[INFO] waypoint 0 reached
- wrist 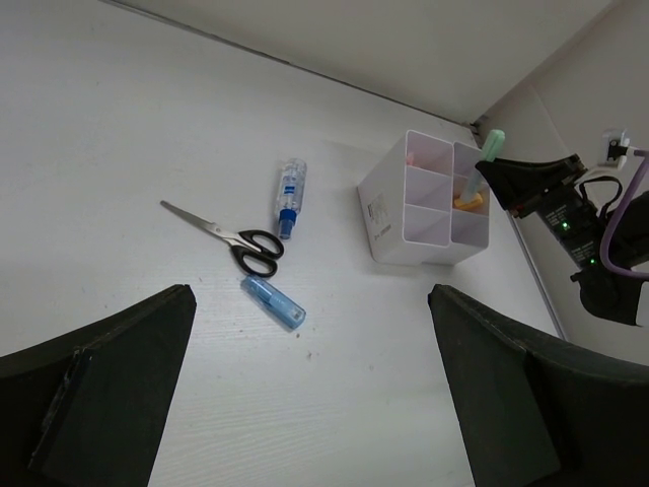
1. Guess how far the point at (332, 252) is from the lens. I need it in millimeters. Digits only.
559
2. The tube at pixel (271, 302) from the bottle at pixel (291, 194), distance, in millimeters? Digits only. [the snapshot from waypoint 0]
152
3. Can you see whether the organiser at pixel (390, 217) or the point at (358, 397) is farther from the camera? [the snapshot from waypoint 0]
organiser at pixel (390, 217)
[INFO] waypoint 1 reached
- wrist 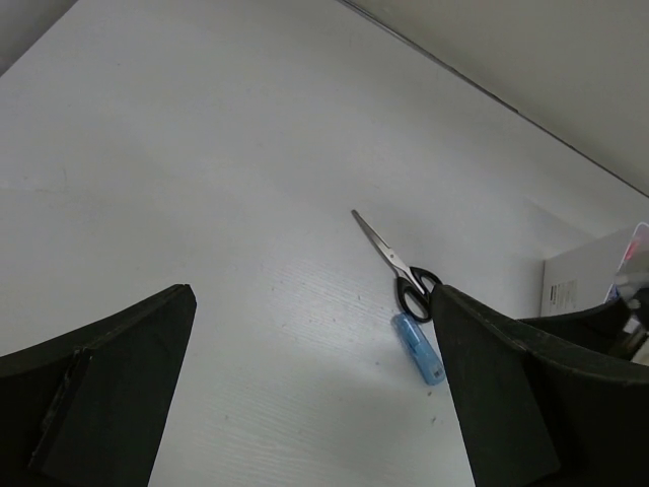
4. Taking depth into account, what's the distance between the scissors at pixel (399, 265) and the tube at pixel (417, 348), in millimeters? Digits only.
98
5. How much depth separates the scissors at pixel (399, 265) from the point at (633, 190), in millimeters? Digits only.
251
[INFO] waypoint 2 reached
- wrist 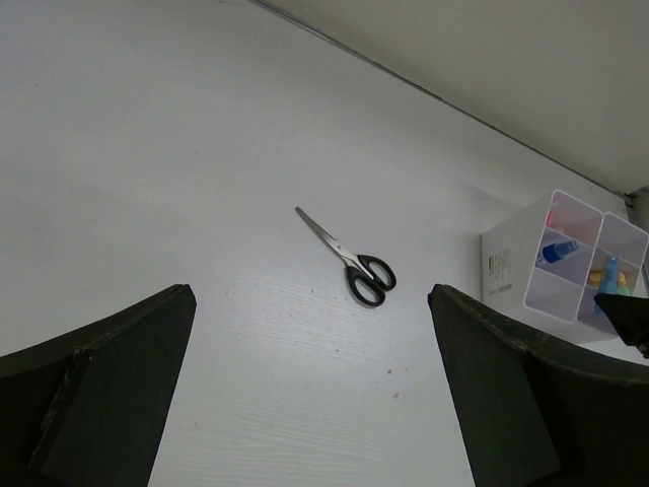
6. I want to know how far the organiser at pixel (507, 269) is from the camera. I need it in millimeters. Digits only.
538
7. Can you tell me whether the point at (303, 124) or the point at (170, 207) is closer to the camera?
point at (170, 207)
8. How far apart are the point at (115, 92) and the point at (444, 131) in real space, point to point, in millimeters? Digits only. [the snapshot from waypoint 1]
430
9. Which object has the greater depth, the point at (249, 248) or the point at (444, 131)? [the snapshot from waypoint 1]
point at (444, 131)
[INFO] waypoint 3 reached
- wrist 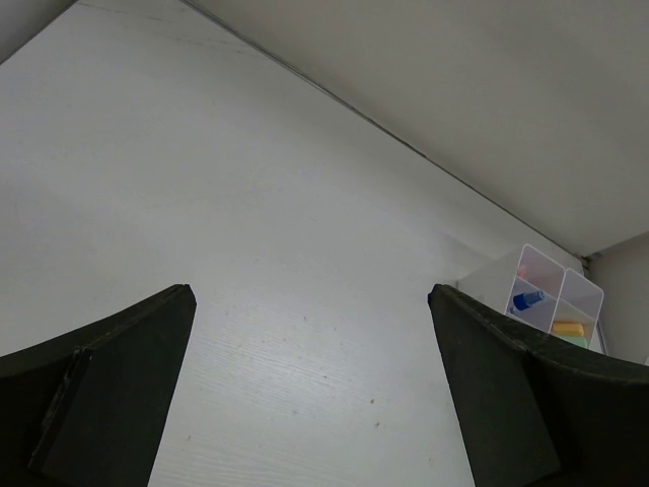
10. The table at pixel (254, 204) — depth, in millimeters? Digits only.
519
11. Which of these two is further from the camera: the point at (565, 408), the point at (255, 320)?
point at (255, 320)
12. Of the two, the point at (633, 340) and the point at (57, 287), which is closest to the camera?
point at (57, 287)
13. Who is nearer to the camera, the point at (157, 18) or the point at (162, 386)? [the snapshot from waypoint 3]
point at (162, 386)
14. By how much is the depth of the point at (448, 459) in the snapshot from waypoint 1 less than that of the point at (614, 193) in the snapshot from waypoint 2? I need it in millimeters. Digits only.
439
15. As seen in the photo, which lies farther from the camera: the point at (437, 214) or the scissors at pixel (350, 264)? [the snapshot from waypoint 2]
point at (437, 214)
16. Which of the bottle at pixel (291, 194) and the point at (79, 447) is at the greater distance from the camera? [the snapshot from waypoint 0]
bottle at pixel (291, 194)
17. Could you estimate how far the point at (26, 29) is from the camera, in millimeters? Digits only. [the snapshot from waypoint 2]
429
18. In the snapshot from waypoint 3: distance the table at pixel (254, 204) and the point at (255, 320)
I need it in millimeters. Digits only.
156
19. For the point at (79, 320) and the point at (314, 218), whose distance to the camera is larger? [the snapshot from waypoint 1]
point at (314, 218)
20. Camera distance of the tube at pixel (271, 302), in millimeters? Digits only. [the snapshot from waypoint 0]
464
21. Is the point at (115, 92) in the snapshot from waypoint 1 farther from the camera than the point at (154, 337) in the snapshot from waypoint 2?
Yes.
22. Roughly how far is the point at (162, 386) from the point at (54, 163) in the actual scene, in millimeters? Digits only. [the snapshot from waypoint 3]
391
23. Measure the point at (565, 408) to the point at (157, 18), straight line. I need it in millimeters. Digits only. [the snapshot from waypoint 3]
688
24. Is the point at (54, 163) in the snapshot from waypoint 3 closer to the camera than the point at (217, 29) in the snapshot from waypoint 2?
Yes.
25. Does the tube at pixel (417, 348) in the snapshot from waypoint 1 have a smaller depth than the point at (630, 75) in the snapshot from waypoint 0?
Yes.
